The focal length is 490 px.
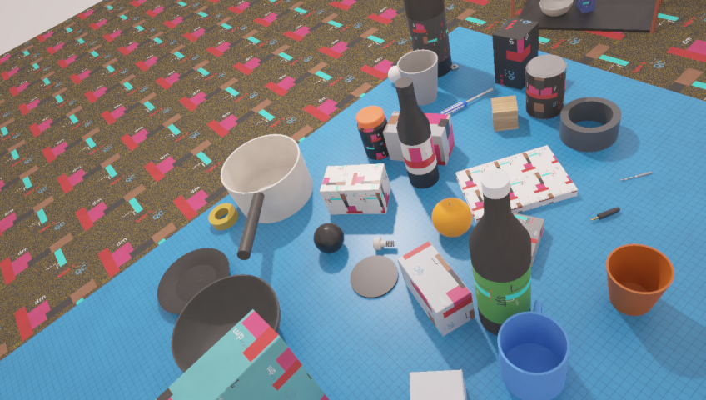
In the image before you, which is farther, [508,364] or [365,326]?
[365,326]

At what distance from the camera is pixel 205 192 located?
2.23 metres

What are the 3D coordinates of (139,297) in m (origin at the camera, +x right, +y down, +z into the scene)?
(-0.420, 0.192, 0.966)

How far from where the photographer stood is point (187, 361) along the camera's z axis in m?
0.79

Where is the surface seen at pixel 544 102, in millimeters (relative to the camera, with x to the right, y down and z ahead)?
(377, -193, 971)

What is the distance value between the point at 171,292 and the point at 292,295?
0.817 feet

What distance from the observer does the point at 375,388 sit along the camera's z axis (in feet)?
2.38

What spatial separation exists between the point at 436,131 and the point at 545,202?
240 mm

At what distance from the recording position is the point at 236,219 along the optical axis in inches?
40.99

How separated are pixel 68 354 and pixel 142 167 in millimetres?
1724

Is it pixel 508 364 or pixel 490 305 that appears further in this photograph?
pixel 490 305

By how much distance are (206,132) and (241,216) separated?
1652 mm

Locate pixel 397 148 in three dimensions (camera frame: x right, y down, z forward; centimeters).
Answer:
(9.1, -10.5, 100.9)

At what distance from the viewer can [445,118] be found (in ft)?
3.17

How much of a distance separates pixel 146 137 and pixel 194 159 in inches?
17.87

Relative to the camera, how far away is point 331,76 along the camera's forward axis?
2610mm

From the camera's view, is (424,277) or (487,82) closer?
(424,277)

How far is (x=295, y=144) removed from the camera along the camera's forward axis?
3.342ft

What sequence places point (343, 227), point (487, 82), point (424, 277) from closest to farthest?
point (424, 277) → point (343, 227) → point (487, 82)

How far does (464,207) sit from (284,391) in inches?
16.29

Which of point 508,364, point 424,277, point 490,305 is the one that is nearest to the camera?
point 508,364

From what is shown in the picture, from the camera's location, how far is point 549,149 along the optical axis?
928 millimetres

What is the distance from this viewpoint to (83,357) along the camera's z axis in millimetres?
902
